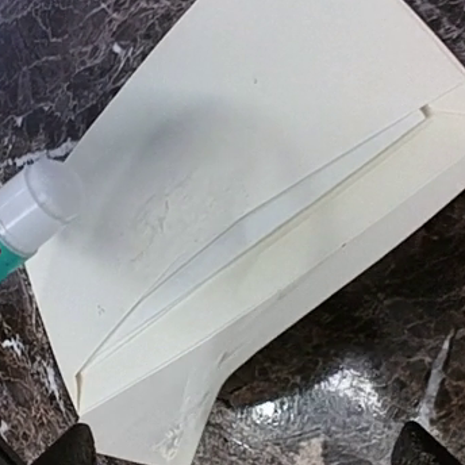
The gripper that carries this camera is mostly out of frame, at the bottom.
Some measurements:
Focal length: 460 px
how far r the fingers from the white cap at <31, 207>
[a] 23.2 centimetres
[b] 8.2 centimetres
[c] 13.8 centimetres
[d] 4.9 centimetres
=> [b] 8.2 centimetres
